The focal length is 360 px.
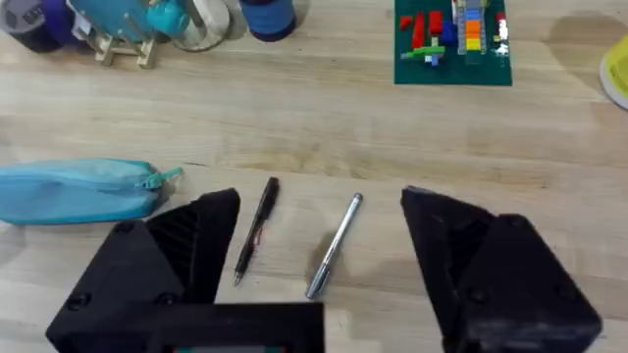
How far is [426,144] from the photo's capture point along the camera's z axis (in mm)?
478

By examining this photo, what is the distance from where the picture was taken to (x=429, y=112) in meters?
0.49

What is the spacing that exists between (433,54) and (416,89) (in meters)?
0.05

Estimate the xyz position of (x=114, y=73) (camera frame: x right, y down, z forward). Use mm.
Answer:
(-315, -152, 553)

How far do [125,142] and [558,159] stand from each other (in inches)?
23.15

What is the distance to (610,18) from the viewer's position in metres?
0.51

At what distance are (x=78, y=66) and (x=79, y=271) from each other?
317mm

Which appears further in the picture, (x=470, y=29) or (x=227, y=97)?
(x=227, y=97)

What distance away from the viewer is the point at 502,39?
51.0 centimetres

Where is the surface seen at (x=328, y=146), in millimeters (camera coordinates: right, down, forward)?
(13, -33, 488)

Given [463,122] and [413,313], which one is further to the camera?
[463,122]

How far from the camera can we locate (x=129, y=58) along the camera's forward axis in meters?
0.56

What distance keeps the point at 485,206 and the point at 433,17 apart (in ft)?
0.90

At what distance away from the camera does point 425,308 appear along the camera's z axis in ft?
1.38

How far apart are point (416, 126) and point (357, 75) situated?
11.2 centimetres

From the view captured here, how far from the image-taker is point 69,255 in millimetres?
473

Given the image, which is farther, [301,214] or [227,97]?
[227,97]

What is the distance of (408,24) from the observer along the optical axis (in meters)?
0.53

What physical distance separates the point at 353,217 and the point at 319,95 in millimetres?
182

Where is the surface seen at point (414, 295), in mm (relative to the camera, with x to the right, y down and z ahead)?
(113, 147, 424)

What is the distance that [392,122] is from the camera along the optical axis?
1.611 feet
